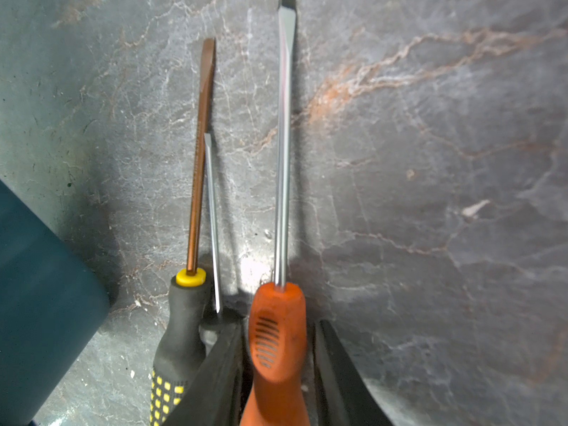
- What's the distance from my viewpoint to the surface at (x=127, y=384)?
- Roughly 16.9 cm from the viewpoint.
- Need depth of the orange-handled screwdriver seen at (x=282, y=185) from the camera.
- 9.1 cm, roughly.
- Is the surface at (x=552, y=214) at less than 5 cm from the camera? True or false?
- False.
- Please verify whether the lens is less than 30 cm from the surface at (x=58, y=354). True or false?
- True.
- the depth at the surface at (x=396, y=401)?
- About 9.2 cm.
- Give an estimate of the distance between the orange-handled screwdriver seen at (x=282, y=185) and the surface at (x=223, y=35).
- approx 6.4 cm
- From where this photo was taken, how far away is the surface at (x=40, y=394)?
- About 11.3 cm.
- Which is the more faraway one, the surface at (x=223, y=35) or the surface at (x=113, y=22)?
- The surface at (x=113, y=22) is the more distant one.
